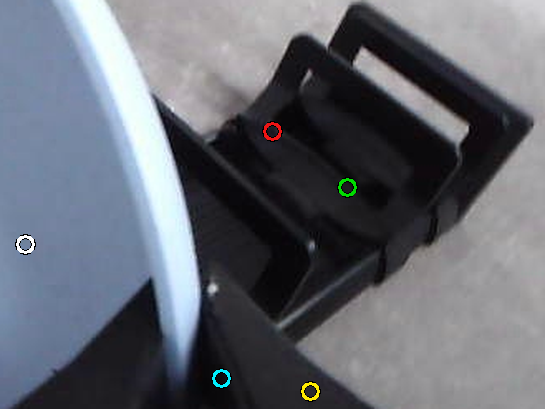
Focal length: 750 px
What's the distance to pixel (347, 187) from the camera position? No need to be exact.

400 mm.

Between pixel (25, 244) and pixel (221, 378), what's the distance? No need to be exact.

74 mm.

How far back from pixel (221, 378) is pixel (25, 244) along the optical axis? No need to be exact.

57 mm.

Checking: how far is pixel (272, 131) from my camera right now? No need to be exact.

411 mm.

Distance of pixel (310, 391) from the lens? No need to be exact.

91 mm.

